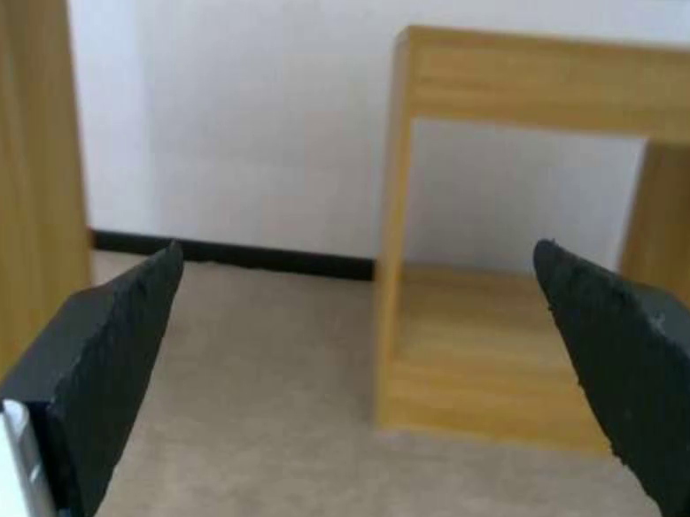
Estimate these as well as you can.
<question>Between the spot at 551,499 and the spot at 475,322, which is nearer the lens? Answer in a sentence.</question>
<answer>The nearer to the camera, of the spot at 475,322 and the spot at 551,499, is the spot at 551,499.</answer>
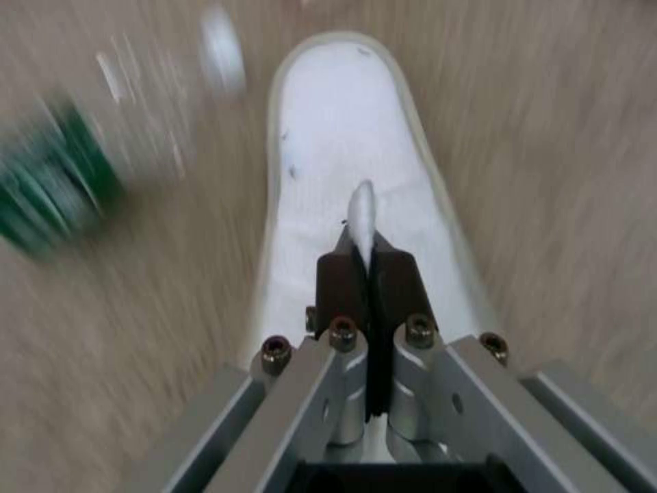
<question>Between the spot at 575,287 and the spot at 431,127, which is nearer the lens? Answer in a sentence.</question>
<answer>The nearer to the camera, of the spot at 431,127 and the spot at 575,287, is the spot at 575,287.</answer>
